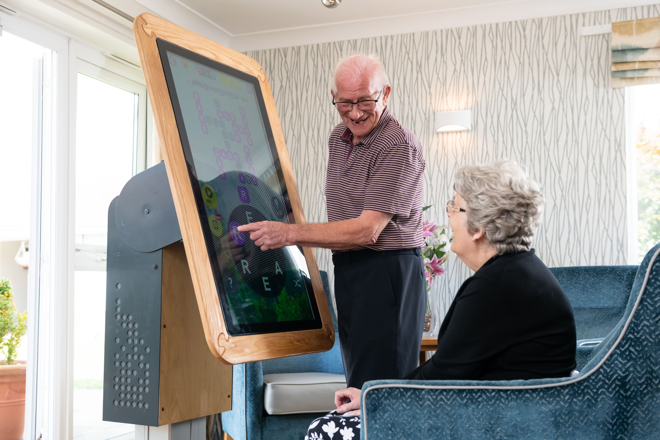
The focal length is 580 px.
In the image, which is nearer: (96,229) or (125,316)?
(125,316)

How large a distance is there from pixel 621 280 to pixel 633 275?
0.07m

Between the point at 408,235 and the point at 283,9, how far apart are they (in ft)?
7.82

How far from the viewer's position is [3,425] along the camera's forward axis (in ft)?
10.2

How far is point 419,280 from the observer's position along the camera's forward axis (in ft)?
5.44

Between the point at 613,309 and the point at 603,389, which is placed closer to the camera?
the point at 603,389

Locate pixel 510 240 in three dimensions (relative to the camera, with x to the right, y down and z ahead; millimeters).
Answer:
(397, 45, 1282)

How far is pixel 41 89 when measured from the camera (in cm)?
282

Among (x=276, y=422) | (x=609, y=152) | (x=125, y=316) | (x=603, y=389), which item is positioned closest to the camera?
(x=603, y=389)

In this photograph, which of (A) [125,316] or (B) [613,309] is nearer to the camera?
(A) [125,316]

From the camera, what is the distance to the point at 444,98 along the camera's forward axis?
3647 mm

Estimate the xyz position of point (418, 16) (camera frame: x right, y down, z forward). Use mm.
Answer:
(557, -1284, 3662)

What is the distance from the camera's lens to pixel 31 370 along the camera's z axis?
2741mm

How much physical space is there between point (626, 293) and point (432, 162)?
1333 mm

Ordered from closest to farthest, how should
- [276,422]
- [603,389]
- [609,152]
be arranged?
[603,389] → [276,422] → [609,152]

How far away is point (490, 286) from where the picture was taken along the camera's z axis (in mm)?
1171

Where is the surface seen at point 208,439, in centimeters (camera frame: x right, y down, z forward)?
(-68, 122, 322)

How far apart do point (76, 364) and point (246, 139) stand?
1.94 meters

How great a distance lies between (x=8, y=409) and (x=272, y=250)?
240 centimetres

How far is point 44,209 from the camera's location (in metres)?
2.79

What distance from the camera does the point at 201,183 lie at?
1396 millimetres

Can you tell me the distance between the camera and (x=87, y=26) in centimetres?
284

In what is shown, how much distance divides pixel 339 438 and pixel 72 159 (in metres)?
2.18
